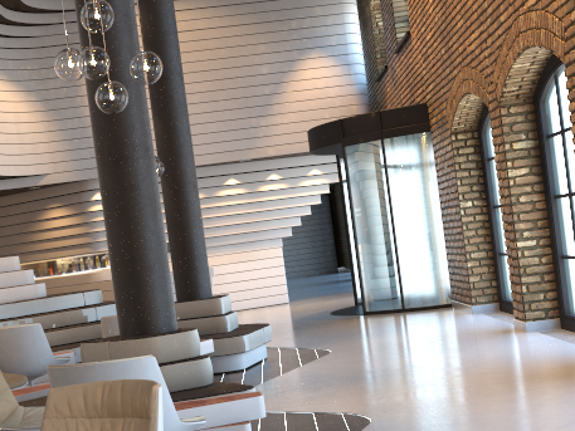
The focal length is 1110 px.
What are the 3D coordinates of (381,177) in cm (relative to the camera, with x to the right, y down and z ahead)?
(127, -50, 1557)

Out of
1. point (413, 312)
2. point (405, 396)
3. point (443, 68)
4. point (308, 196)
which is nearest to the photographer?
point (405, 396)

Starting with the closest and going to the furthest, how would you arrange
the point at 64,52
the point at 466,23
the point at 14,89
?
1. the point at 64,52
2. the point at 466,23
3. the point at 14,89

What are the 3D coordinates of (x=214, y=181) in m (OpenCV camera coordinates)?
(-1.33, -0.61, 20.29)

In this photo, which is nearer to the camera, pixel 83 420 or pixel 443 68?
pixel 83 420

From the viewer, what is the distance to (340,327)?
14304 millimetres

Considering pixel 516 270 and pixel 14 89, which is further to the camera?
pixel 14 89

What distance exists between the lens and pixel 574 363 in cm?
846

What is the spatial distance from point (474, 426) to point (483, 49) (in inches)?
233

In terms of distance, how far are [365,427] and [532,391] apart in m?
1.31

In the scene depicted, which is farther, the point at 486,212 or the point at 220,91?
the point at 220,91

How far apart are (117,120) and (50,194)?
1304cm

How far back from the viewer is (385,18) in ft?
61.2

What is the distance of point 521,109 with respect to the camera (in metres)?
11.1

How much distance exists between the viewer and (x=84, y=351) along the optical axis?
270 inches

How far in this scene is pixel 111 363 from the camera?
188 inches

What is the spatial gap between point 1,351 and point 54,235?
10.5 meters

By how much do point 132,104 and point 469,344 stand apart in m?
4.85

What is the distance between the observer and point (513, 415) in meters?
6.58

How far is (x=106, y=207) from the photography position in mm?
6942

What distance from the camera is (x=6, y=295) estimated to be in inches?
485

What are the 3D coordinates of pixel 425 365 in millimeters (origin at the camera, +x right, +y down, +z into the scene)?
(1143, 1253, 9403)

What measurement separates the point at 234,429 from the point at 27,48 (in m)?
14.2
